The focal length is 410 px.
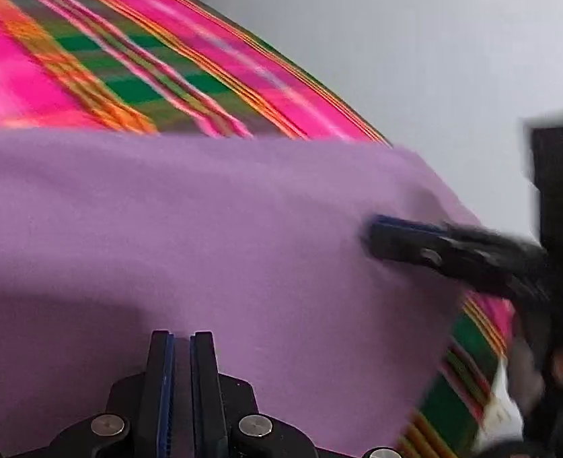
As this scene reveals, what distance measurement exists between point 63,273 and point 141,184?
0.192 feet

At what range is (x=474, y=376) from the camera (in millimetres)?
235

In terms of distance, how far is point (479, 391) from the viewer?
23.0cm

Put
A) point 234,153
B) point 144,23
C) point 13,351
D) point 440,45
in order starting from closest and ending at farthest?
point 13,351, point 234,153, point 144,23, point 440,45

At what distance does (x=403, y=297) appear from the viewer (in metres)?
0.22

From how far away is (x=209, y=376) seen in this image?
0.321 ft

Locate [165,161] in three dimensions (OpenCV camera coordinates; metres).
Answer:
(-0.053, -0.032, 0.187)

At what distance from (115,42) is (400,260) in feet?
0.91

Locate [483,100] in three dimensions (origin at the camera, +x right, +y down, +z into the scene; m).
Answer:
(0.480, -0.287, 0.845)

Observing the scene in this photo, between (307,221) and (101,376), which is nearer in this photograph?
(101,376)

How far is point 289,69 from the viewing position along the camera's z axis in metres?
0.50

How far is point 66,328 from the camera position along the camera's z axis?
116 mm

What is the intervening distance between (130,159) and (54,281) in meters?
0.07

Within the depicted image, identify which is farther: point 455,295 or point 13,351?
point 455,295

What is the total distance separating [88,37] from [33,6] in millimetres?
77

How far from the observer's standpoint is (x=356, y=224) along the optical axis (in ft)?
0.80

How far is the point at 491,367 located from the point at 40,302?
0.899 feet

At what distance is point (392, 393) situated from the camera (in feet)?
0.59

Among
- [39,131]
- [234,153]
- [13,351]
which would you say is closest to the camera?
[13,351]

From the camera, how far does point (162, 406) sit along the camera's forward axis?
8.4cm

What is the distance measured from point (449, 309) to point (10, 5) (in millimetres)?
415

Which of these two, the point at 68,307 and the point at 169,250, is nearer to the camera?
the point at 68,307

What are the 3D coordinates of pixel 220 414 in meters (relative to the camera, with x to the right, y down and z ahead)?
(-0.012, 0.041, 0.085)
